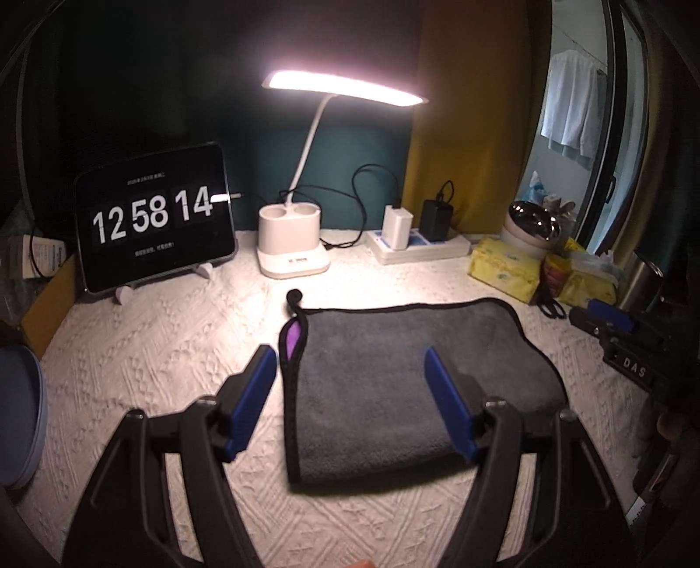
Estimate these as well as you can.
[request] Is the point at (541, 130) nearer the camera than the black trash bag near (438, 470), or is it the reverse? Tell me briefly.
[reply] I can't answer that: there isn't a black trash bag in the photo.
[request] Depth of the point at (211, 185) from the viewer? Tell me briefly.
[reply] Approximately 13.1 inches.
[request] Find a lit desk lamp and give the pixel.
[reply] (344, 88)
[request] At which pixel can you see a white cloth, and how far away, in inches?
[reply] (175, 332), 9.9 inches
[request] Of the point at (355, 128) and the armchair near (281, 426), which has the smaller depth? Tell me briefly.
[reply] This photo doesn't show any armchair.
